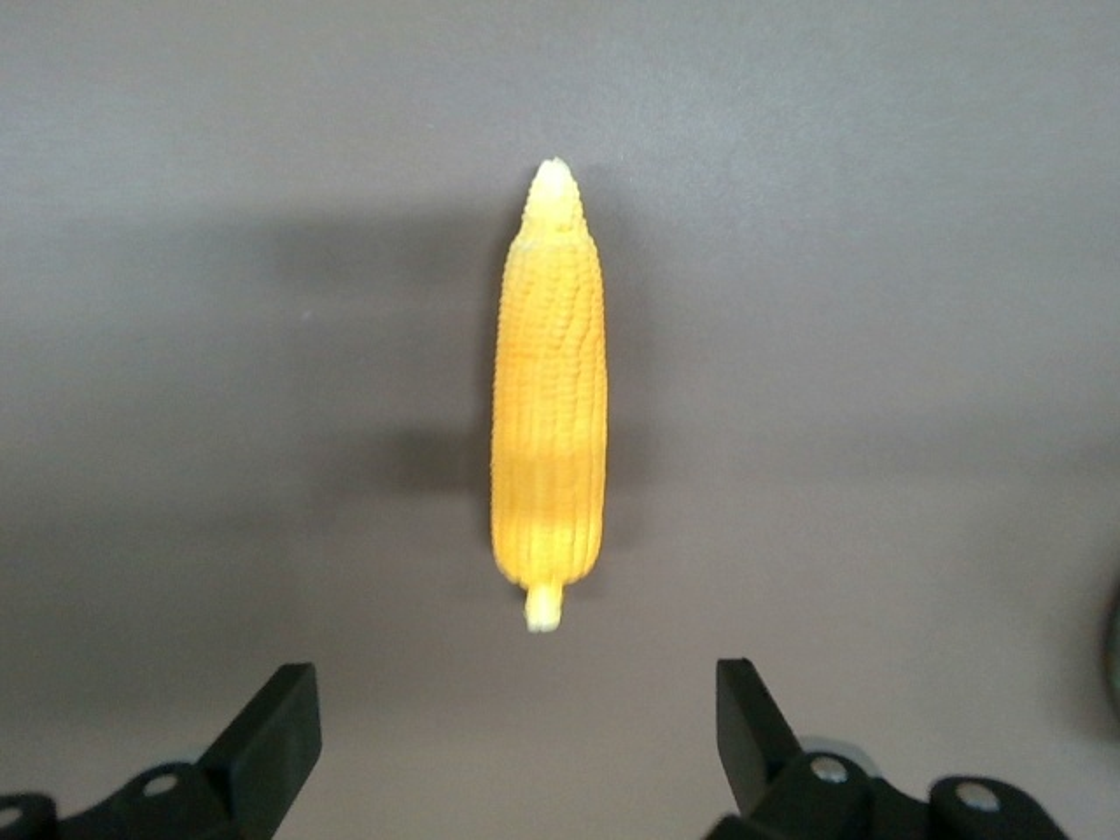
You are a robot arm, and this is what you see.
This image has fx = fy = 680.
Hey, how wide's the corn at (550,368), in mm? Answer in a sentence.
Width-wise, the corn at (550,368) comes in at 46 mm.
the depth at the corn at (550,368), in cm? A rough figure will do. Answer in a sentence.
Along the camera's viewing axis, the corn at (550,368) is 27 cm out.
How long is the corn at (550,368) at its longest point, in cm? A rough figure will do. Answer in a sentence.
A ruler laid along the corn at (550,368) would read about 20 cm.
